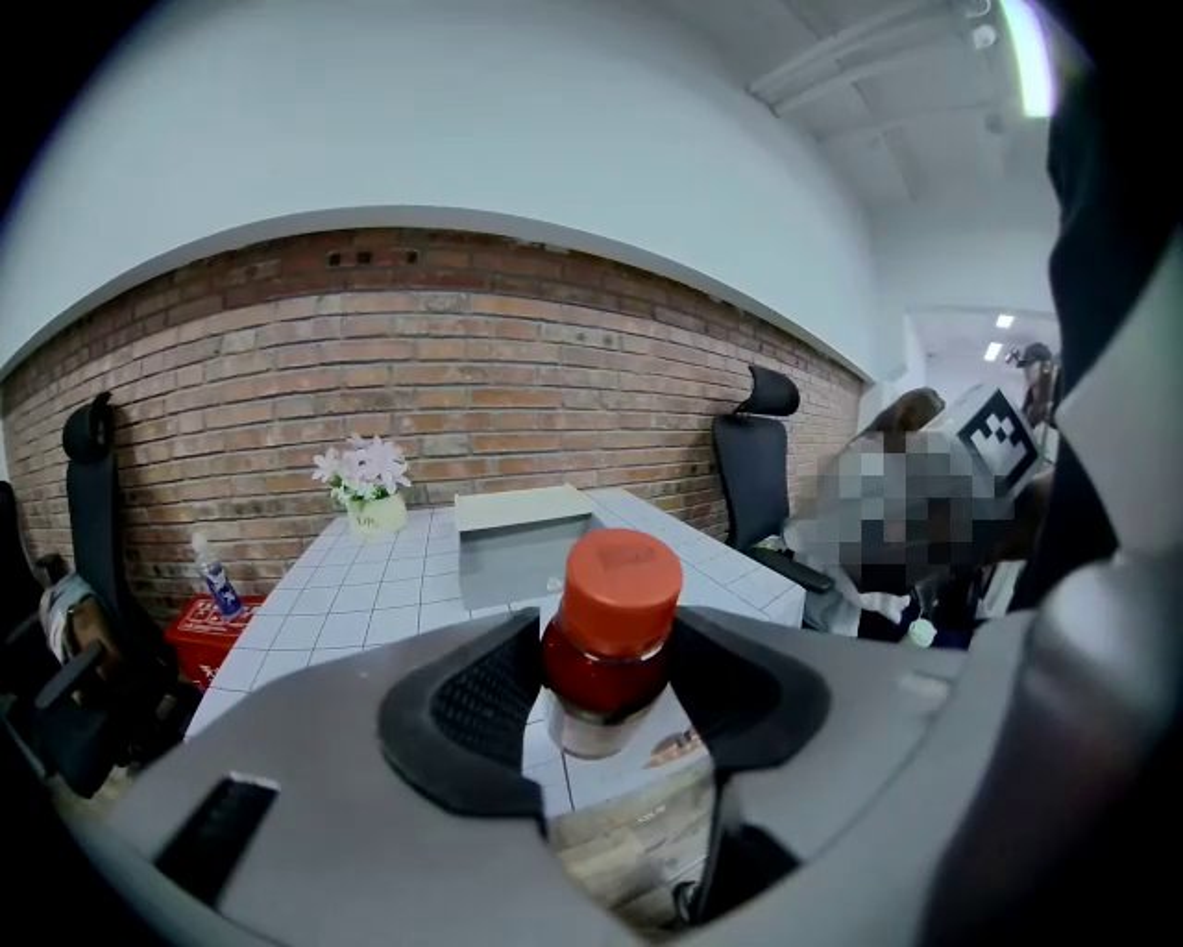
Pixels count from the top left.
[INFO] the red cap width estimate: 2.6 cm
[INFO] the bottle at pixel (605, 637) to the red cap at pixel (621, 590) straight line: 1.4 cm
